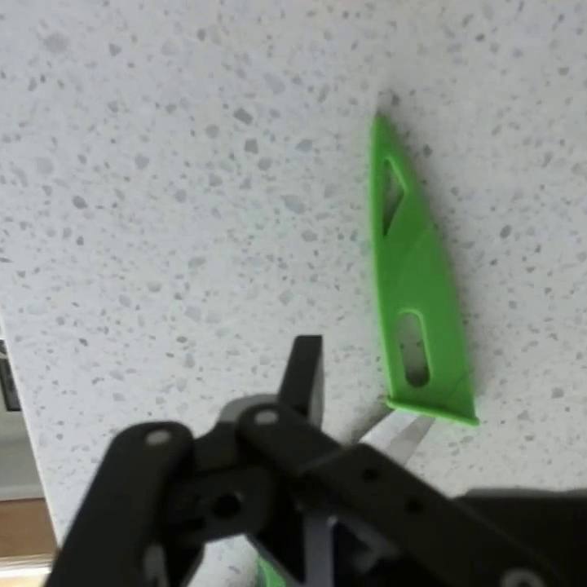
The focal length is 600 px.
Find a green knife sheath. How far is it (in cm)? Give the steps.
Position in the image: (424, 273)
Opposite edges: (397, 134), (432, 417)
Size in pixels = sqrt((432 - 397)^2 + (417 - 134)^2) = 285 px
Real size ≈ 8.9 cm
Depth = focal length * real size / size in pixels = 600 * 8.9 / 285 = 18.7 cm
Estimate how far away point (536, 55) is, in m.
0.17
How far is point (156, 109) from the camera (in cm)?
16.2
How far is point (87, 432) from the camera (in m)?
0.20
